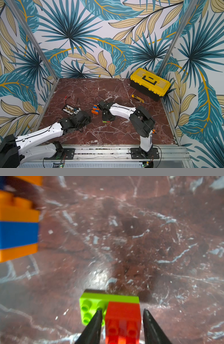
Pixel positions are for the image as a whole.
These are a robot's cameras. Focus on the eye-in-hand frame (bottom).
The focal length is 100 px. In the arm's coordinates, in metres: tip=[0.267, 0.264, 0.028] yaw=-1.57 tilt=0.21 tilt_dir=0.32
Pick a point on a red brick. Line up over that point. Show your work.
Red brick: pixel (123, 318)
Where the gripper would land: (122, 314)
Gap right in the image ≈ 0.002 m
Gap up in the image ≈ 0.008 m (measured in the arm's xy plane; from this camera angle, the point appears below the landing spot)
Image right, in the arm's axes = (cos(yaw), sin(yaw)) = (cos(-1.57), sin(-1.57)) = (0.001, -1.000)
Image up, in the arm's axes = (-sin(yaw), cos(yaw)) = (1.000, 0.001)
Move = gap right × image right + gap up × image up = 0.002 × (0.001, -1.000) + 0.008 × (1.000, 0.001) = (0.008, -0.002) m
Goal = tip + move = (0.267, 0.264) + (0.008, -0.002) = (0.275, 0.262) m
Length of the move = √(0.008² + (-0.002)²) = 0.008 m
Lined up already (within 0.02 m)? 0.008 < 0.02, so yes
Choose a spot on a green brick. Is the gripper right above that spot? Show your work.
Green brick: pixel (89, 306)
Where the gripper would land: (122, 314)
Gap right in the image ≈ -0.035 m
Gap up in the image ≈ 0.004 m
Image right, in the arm's axes = (cos(yaw), sin(yaw)) = (cos(-1.57), sin(-1.57)) = (0.001, -1.000)
Image up, in the arm's axes = (-sin(yaw), cos(yaw)) = (1.000, 0.001)
Move = gap right × image right + gap up × image up = -0.035 × (0.001, -1.000) + 0.004 × (1.000, 0.001) = (0.004, 0.035) m
Goal = tip + move = (0.267, 0.264) + (0.004, 0.035) = (0.271, 0.299) m
Length of the move = √(0.004² + 0.035²) = 0.035 m
Lined up (within 0.02 m)? 0.035 ≥ 0.02, so no
